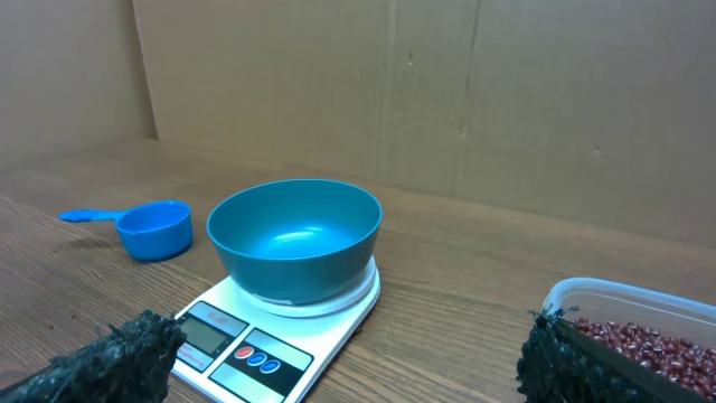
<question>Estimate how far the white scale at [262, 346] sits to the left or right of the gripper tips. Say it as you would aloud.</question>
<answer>Left: eight centimetres</answer>
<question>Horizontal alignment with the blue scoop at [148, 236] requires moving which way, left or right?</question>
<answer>Left</answer>
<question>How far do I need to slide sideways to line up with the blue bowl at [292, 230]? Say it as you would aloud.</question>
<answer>Left: eight centimetres</answer>
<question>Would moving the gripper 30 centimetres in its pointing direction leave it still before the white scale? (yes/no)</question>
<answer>No</answer>
